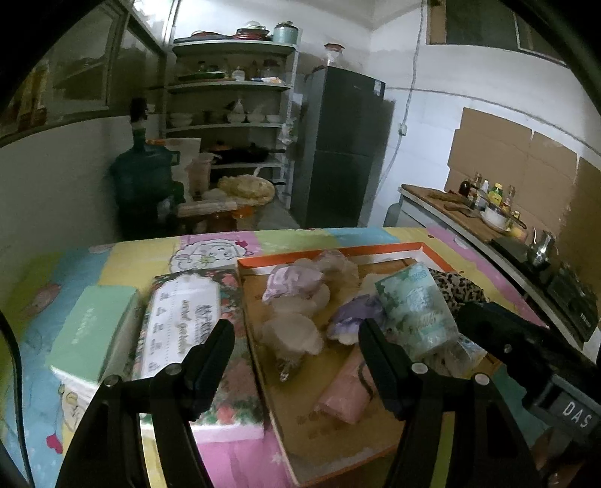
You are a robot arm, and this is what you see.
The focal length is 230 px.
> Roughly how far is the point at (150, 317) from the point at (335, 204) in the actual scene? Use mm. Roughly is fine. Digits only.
2031
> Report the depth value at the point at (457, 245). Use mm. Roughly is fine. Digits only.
445
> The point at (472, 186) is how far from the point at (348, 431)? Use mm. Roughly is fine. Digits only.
1554
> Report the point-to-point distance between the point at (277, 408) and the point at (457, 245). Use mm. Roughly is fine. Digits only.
508
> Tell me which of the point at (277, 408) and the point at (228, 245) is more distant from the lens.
point at (228, 245)
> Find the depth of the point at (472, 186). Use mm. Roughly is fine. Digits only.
1096
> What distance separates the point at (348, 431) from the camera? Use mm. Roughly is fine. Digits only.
140
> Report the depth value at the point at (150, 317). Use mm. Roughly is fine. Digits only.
145
